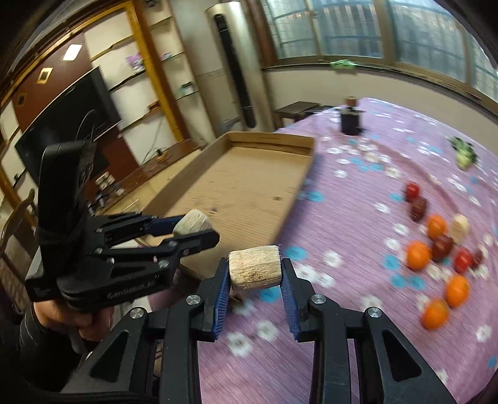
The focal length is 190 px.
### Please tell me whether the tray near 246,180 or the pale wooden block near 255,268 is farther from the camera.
the tray

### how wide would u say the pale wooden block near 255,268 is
2.9 cm

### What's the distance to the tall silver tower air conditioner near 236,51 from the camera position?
131.8 cm

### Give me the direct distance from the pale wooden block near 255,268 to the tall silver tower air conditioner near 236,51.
199.5 cm

